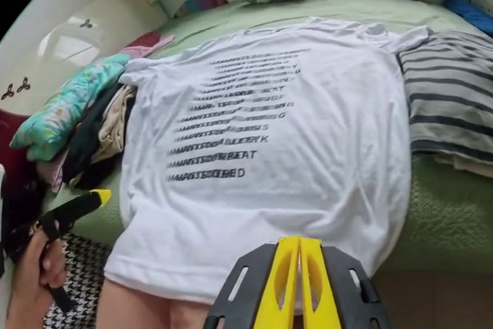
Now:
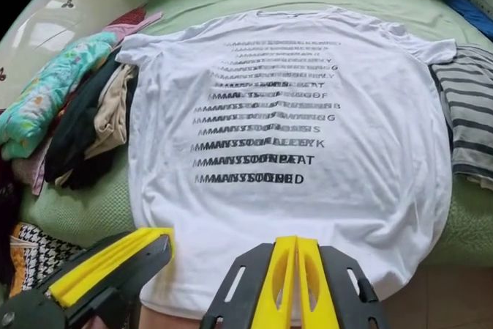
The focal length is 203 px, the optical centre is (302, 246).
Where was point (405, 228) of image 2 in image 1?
[354, 219]
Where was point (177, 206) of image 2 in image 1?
[150, 201]
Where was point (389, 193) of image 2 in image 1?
[331, 181]
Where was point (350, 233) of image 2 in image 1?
[279, 222]
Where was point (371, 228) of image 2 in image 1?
[310, 219]
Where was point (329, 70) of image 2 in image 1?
[292, 74]
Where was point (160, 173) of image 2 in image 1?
[143, 175]
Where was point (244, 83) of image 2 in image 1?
[217, 95]
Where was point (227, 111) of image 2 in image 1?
[199, 120]
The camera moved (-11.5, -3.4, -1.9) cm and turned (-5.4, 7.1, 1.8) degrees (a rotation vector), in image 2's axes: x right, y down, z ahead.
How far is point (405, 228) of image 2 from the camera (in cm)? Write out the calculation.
Same point in image 1: (354, 219)
Lens distortion: too large to triangulate
Estimated depth ≈ 26.3 cm
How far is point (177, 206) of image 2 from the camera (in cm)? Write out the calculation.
Same point in image 1: (150, 201)
Lens distortion: too large to triangulate
Estimated depth ≈ 26.6 cm
